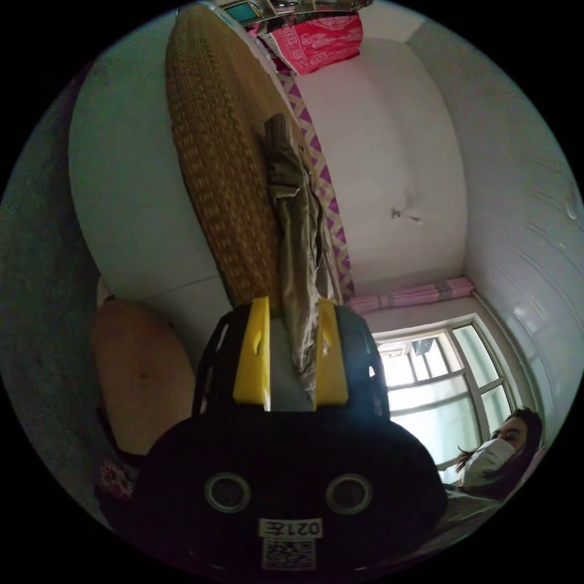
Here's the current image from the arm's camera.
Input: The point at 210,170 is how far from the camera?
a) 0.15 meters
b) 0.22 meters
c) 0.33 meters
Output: c)
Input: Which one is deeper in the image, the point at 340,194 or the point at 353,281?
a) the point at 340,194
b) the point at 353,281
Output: b)
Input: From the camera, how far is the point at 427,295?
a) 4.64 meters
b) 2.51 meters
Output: b)
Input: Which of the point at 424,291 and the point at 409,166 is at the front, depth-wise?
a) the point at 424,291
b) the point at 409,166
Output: b)
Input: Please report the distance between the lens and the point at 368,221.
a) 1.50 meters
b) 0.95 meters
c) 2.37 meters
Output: c)
